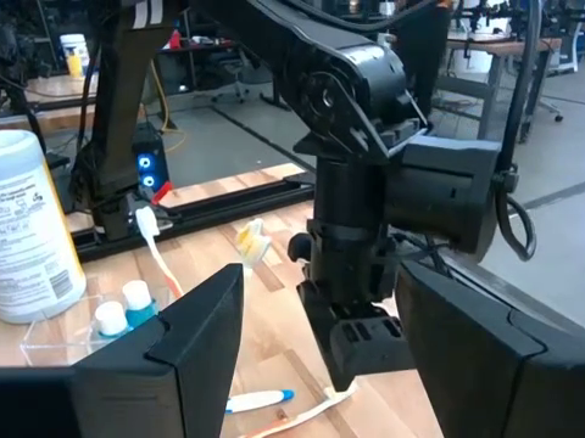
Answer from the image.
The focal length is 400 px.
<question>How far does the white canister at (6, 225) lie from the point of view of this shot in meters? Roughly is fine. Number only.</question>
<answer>0.42</answer>
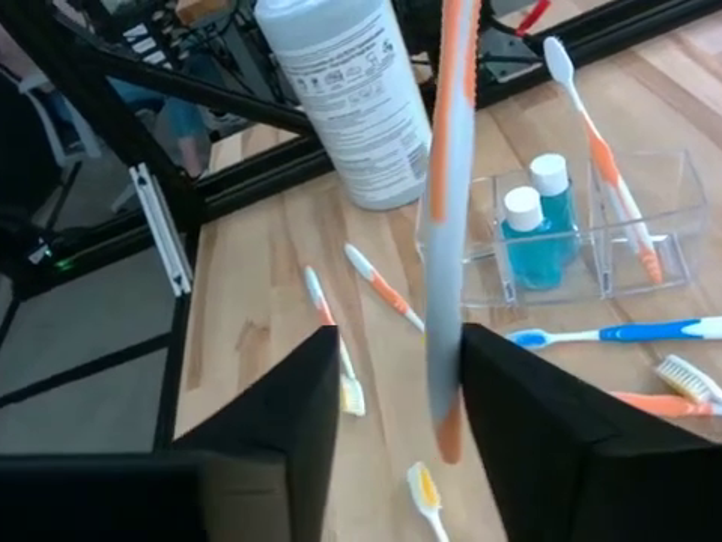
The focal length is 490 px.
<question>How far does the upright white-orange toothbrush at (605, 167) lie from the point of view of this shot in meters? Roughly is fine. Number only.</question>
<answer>0.33</answer>
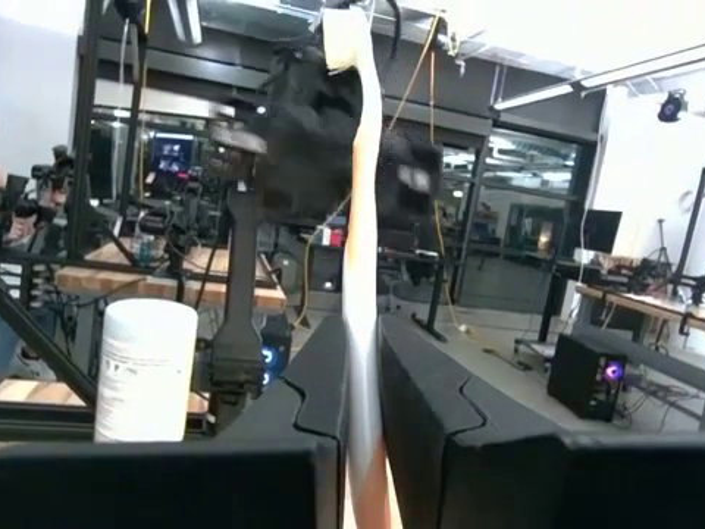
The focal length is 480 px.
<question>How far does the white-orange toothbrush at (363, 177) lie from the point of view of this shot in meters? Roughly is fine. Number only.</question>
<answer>0.12</answer>
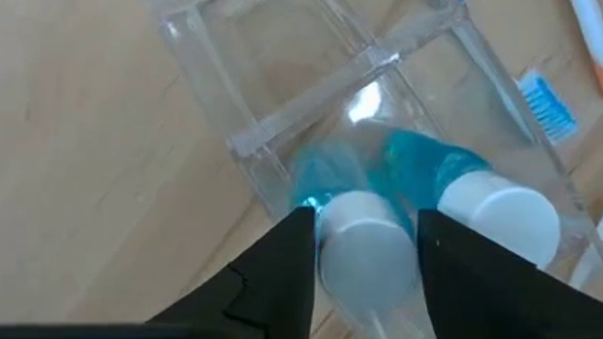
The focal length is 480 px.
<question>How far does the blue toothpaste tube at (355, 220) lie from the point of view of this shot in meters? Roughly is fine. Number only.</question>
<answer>0.10</answer>
